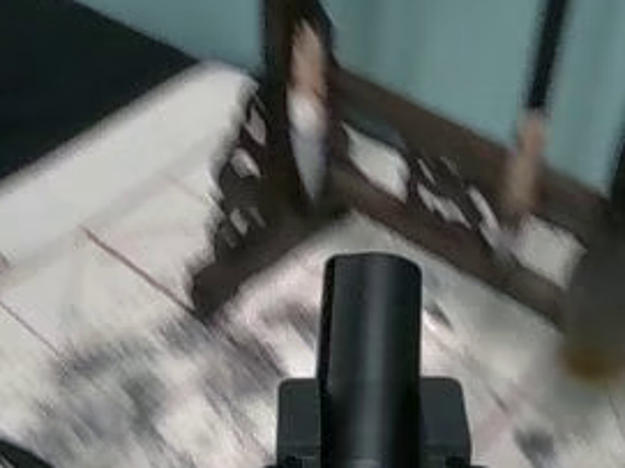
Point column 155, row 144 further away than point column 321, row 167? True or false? True.
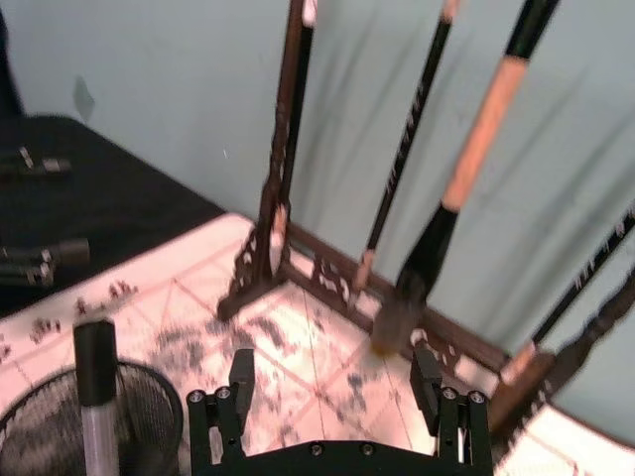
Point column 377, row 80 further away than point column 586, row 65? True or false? True.
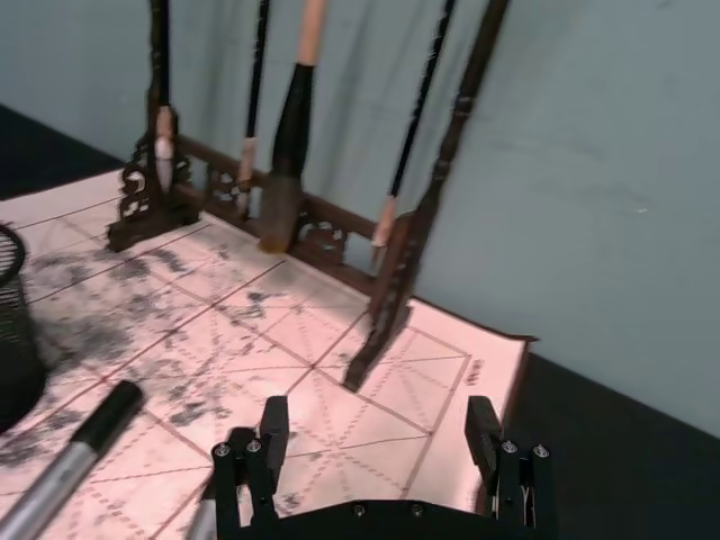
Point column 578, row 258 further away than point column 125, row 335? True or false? True.
